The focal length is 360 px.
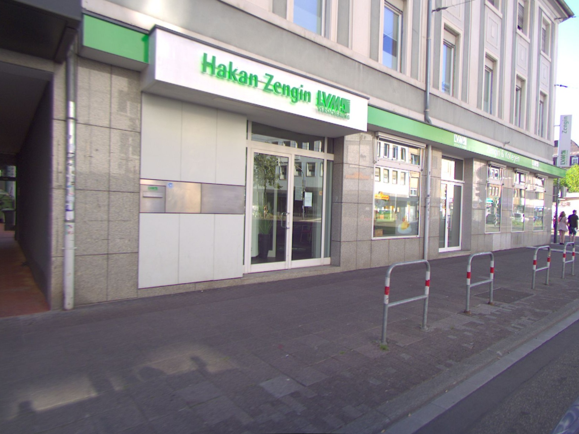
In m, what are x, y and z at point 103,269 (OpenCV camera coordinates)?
(-2.64, 0.72, 5.23)

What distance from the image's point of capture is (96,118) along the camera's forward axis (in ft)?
16.7

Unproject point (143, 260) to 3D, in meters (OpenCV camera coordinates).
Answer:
(-2.20, 0.63, 5.54)

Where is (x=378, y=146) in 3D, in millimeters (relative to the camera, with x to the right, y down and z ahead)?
(2682, -2037, 10617)

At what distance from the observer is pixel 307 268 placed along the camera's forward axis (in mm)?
7514

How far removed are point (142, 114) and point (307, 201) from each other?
3.74 m

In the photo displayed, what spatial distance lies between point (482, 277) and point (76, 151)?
799 centimetres

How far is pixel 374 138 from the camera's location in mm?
8677

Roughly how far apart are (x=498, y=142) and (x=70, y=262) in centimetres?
1401

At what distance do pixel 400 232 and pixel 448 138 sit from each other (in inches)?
117

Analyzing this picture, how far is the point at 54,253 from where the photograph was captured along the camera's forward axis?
4.87m

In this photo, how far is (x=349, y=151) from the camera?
818 cm

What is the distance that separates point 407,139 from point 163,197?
6510mm

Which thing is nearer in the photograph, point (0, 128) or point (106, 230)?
point (106, 230)

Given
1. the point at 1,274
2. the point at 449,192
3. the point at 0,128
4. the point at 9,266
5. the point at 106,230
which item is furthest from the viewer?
the point at 449,192

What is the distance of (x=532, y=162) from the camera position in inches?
556

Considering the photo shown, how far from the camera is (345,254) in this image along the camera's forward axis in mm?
8224

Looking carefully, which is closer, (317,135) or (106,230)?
(106,230)

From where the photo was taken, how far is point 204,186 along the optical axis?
6071mm

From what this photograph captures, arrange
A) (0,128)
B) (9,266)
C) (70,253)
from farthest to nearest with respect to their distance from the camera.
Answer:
(0,128), (9,266), (70,253)

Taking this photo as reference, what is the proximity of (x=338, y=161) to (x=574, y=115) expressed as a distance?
16.0m

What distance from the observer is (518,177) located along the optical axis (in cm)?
1414

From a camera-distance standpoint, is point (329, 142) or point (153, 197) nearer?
point (153, 197)
